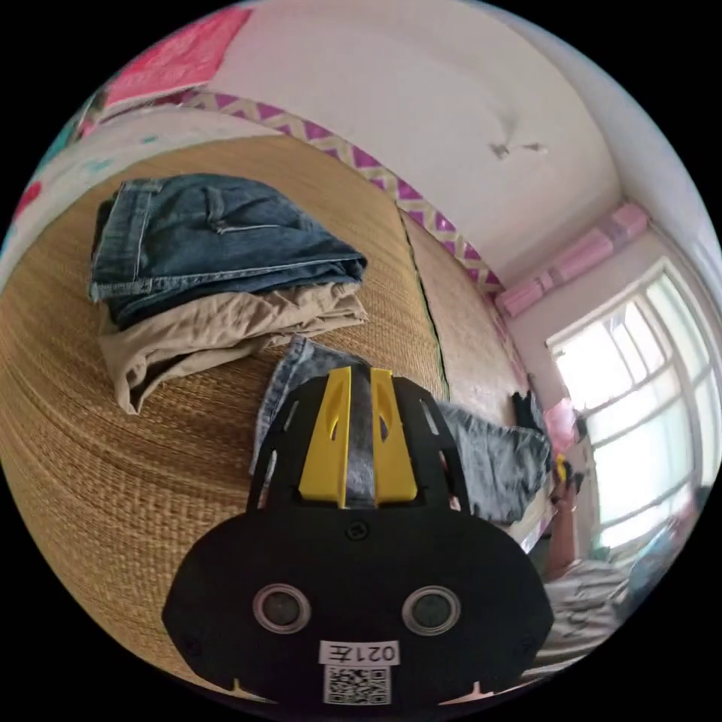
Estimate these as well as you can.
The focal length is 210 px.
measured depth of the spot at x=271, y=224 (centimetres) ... 28.1
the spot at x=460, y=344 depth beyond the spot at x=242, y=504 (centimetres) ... 64.7
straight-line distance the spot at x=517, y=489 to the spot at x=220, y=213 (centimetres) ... 114.4
